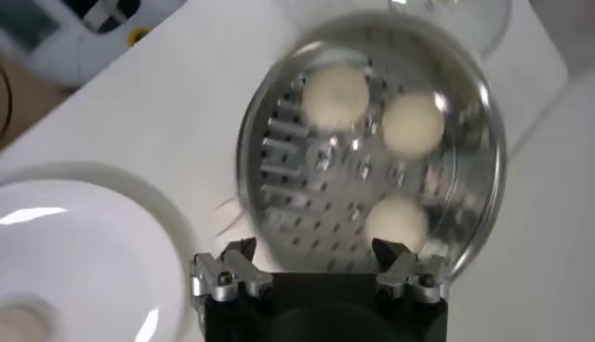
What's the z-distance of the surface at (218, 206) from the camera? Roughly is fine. ~47 cm
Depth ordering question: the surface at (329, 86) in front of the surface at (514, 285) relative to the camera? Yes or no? yes
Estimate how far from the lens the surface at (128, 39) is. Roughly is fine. ~86 cm
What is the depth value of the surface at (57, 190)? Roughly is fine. ~40 cm
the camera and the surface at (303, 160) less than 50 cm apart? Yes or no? yes
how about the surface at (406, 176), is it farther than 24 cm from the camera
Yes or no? yes
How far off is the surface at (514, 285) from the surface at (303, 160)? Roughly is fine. ~53 cm
